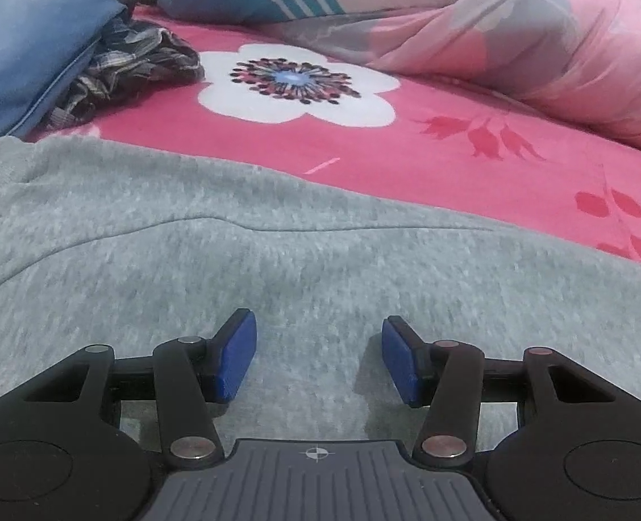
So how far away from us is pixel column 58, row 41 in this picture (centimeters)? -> 25.0
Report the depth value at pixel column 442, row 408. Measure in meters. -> 0.078
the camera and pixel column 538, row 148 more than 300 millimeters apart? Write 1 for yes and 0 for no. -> 1
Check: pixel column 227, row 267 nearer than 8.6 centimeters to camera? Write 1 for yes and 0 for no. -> 0
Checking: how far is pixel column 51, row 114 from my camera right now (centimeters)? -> 25.5
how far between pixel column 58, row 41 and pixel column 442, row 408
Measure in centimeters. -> 34.3
